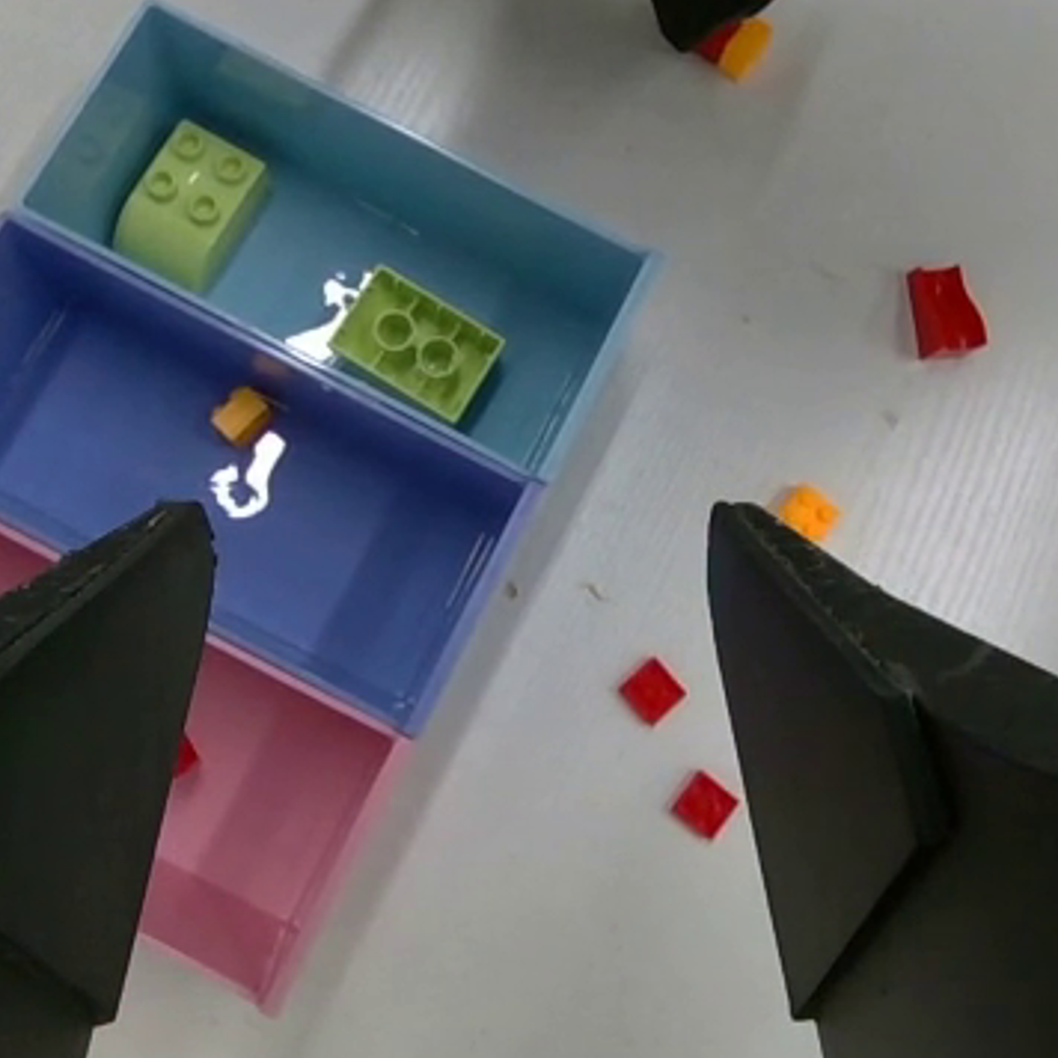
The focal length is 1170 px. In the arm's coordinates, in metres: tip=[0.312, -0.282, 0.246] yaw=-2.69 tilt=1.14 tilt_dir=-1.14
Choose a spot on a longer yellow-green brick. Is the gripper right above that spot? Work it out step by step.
Longer yellow-green brick: at (420, 337)
Where the gripper would land: (439, 628)
Error right in the image ≈ -0.007 m
Error up in the image ≈ 0.091 m
Image right, in the arm's axes = (cos(yaw), sin(yaw)) = (cos(-2.69), sin(-2.69)) = (-0.900, -0.436)
Image up, in the arm's axes = (-sin(yaw), cos(yaw)) = (0.436, -0.900)
Move = error right × image right + error up × image up = -0.007 × (-0.900, -0.436) + 0.091 × (0.436, -0.900) = (0.046, -0.079) m
New position = tip + move = (0.312, -0.282) + (0.046, -0.079) = (0.358, -0.361) m
Length of the move = √(0.046² + (-0.079)²) = 0.091 m
Lined up (within 0.02 m)? 0.091 ≥ 0.02, so no
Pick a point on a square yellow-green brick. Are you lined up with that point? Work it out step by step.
Square yellow-green brick: at (194, 194)
Where the gripper would land: (439, 628)
Error right in the image ≈ -0.079 m
Error up in the image ≈ 0.134 m
Image right, in the arm's axes = (cos(yaw), sin(yaw)) = (cos(-2.69), sin(-2.69)) = (-0.900, -0.436)
Image up, in the arm's axes = (-sin(yaw), cos(yaw)) = (0.436, -0.900)
Move = error right × image right + error up × image up = -0.079 × (-0.900, -0.436) + 0.134 × (0.436, -0.900) = (0.130, -0.086) m
New position = tip + move = (0.312, -0.282) + (0.130, -0.086) = (0.442, -0.368) m
Length of the move = √(0.130² + (-0.086)²) = 0.156 m
Lined up (within 0.02 m)? 0.156 ≥ 0.02, so no
